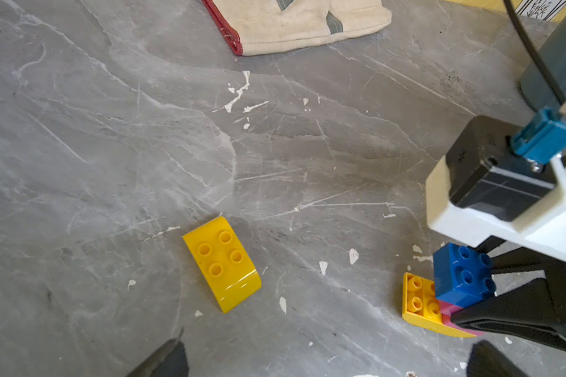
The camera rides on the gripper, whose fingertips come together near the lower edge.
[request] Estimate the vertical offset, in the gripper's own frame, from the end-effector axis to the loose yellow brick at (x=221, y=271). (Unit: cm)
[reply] down 5.1 centimeters
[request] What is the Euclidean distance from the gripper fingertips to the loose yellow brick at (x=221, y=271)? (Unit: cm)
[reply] about 12.9 centimeters
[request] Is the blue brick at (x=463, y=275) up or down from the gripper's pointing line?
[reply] down
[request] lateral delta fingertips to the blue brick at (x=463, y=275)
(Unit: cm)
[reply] right 9.2 centimeters
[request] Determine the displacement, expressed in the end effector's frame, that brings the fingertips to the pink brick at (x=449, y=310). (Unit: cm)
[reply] right 9.1 centimeters / down 7.8 centimeters / forward 8.8 centimeters
